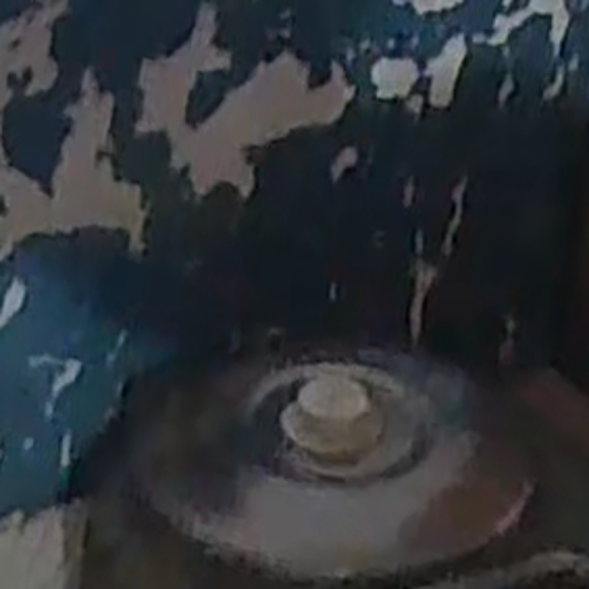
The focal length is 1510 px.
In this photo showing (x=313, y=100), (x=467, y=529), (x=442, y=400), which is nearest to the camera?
(x=467, y=529)

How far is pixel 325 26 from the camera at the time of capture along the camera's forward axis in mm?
1036

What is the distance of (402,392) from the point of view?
91.8 centimetres

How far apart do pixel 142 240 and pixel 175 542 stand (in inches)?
9.69

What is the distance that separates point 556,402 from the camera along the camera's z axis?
1.10 metres

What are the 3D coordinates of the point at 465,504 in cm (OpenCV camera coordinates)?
(9.4, 11.7, 85.8)

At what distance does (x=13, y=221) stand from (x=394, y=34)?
31.0cm

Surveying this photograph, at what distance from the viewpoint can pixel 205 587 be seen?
31.88 inches

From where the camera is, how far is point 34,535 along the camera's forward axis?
1.04 m

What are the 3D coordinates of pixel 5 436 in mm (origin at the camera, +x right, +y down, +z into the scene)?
(-198, 97, 1020)

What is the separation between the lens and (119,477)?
0.97 m

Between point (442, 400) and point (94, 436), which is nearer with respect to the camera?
point (442, 400)

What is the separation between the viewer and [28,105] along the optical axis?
36.08 inches

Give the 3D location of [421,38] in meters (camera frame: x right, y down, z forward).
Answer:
(0.090, -0.183, 1.090)

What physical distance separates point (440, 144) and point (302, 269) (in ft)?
0.46

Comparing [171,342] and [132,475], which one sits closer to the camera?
[132,475]

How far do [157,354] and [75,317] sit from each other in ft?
0.27

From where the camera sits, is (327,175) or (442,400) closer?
(442,400)

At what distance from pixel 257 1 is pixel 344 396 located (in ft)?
0.91

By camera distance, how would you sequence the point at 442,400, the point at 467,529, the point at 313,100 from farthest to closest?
the point at 313,100
the point at 442,400
the point at 467,529

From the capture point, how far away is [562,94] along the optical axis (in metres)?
1.21

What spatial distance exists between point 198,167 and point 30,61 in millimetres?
165

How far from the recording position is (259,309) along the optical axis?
1093 millimetres
